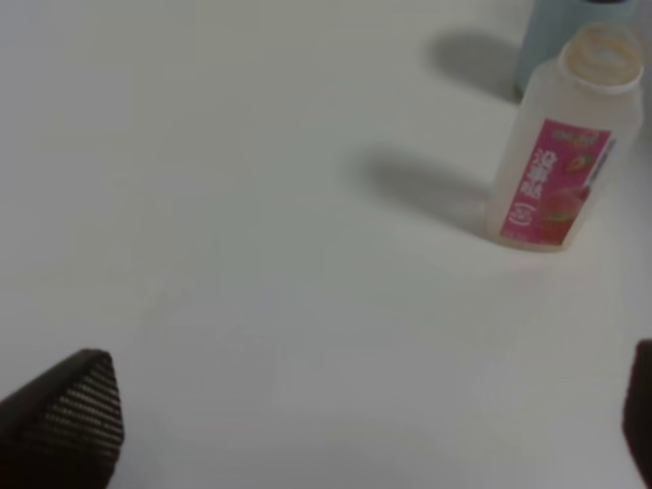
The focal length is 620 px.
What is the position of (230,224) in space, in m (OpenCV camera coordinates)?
(-0.065, -0.015, 0.399)

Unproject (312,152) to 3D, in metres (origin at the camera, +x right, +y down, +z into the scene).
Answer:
(-0.014, -0.070, 0.447)

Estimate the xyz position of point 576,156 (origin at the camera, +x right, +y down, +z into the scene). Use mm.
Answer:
(129, -49, 330)

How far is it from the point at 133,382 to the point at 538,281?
242 millimetres

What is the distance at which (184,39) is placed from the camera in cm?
52.9

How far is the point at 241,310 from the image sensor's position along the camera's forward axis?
14.07 inches

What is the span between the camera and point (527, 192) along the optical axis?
36.0 centimetres

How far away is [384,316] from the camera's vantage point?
1.179 feet

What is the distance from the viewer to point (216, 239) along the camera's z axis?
1.279ft

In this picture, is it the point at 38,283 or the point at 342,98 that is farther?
the point at 342,98

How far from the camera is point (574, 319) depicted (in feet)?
1.198

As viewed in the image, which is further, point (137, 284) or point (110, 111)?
point (110, 111)

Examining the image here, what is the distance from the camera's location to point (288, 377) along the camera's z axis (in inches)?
13.05

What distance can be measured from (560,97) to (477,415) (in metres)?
0.168

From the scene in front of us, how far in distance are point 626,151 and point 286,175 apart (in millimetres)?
212

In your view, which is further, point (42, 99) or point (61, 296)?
point (42, 99)

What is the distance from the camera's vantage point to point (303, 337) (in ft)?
1.140

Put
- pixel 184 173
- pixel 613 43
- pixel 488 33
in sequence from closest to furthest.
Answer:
pixel 613 43
pixel 184 173
pixel 488 33

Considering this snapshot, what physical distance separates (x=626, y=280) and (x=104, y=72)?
1.342 feet

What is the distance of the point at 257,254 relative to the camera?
38.4cm

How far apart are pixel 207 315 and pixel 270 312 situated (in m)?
0.036

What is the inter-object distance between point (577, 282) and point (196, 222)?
242mm

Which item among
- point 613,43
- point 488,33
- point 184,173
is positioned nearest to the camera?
point 613,43
